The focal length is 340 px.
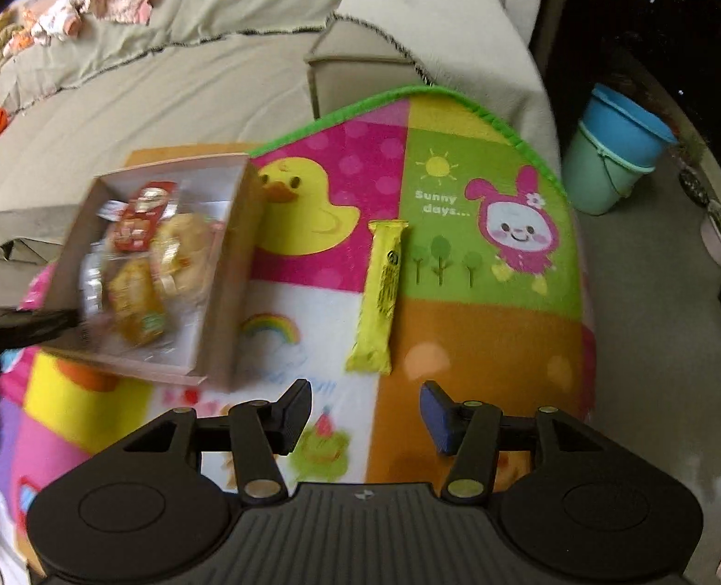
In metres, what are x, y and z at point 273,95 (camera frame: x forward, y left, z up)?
(0.512, 0.150, 0.339)

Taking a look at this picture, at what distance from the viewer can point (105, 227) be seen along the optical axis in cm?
28.5

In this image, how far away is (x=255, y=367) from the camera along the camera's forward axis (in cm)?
25.5

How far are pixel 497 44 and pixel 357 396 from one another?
37.8 cm

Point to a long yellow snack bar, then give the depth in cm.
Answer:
(381, 295), 26.0 cm

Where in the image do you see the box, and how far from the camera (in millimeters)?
(231, 281), 254 millimeters

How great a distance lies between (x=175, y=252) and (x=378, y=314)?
165mm

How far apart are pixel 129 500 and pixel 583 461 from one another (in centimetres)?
9.2

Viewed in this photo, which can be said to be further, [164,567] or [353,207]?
[353,207]

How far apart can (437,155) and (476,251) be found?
0.11 meters

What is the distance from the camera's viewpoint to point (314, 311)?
0.885 ft

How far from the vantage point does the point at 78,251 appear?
0.26 m

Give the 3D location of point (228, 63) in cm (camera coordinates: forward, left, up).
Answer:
(56.9, 27.7, 48.4)

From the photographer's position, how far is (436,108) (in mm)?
312

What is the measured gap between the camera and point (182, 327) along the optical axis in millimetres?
262

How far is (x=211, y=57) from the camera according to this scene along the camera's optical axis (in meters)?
0.59

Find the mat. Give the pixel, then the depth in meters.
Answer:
[476,345], 0.257 meters

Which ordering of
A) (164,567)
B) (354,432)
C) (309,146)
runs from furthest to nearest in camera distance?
(309,146)
(354,432)
(164,567)

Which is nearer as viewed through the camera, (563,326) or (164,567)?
(164,567)

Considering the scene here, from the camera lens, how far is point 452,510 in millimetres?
49
